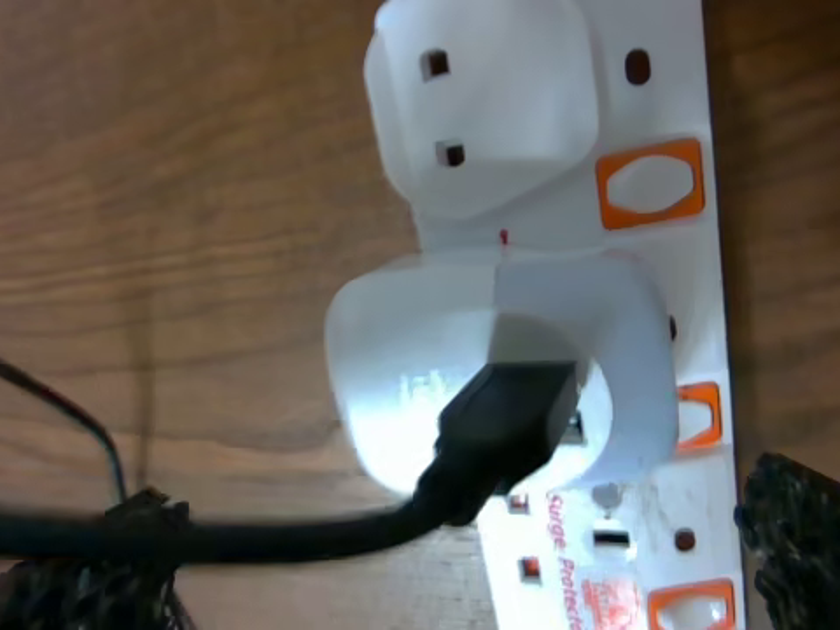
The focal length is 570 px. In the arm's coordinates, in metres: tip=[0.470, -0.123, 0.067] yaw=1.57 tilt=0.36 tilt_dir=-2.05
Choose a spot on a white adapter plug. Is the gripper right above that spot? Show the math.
White adapter plug: at (405, 384)
Where the gripper would land: (519, 365)
Gap right in the image ≈ -0.012 m
Gap up in the image ≈ 0.016 m, after correcting for the viewing angle (in raw pixels, the point is below the landing spot)
Image right, in the arm's axes = (cos(yaw), sin(yaw)) = (cos(1.57), sin(1.57)) = (0.001, 1.000)
Image up, in the arm's axes = (-sin(yaw), cos(yaw)) = (-1.000, 0.001)
Move = gap right × image right + gap up × image up = -0.012 × (0.001, 1.000) + 0.016 × (-1.000, 0.001) = (-0.016, -0.012) m
New position = tip + move = (0.470, -0.123) + (-0.016, -0.012) = (0.454, -0.135) m
Distance to move = √((-0.016)² + (-0.012)²) = 0.02000 m
Lined up (within 0.02 m)? 0.02000 ≥ 0.02, so no
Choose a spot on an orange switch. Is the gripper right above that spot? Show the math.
Orange switch: at (697, 415)
Where the gripper would land: (519, 365)
Gap right in the image ≈ 0.045 m
Gap up in the image ≈ 0.002 m
Image right, in the arm's axes = (cos(yaw), sin(yaw)) = (cos(1.57), sin(1.57)) = (0.001, 1.000)
Image up, in the arm's axes = (-sin(yaw), cos(yaw)) = (-1.000, 0.001)
Move = gap right × image right + gap up × image up = 0.045 × (0.001, 1.000) + 0.002 × (-1.000, 0.001) = (-0.002, 0.045) m
New position = tip + move = (0.470, -0.123) + (-0.002, 0.045) = (0.468, -0.078) m
Distance to move = √((-0.002)² + 0.045²) = 0.045 m
Lined up (within 0.02 m)? 0.045 ≥ 0.02, so no
